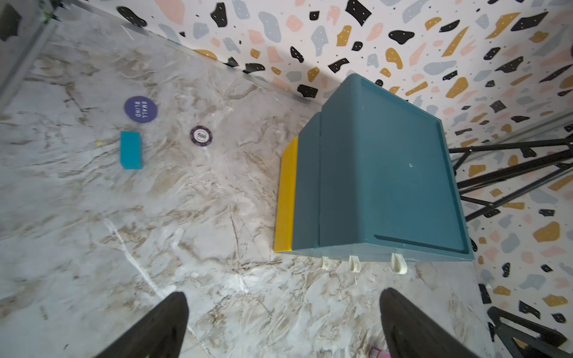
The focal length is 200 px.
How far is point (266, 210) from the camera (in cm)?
39.2
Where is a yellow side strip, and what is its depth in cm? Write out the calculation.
Pixel: (287, 184)
Opposite edges: (282, 251), (289, 144)
Apparent span = sqrt((289 - 282)^2 + (251 - 144)^2) = 107 px
Physical span ≈ 18.9 cm
Depth = focal length * physical span / apparent span = 200 * 18.9 / 107 = 35.3 cm
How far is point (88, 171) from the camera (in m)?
0.294
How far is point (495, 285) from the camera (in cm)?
62.5
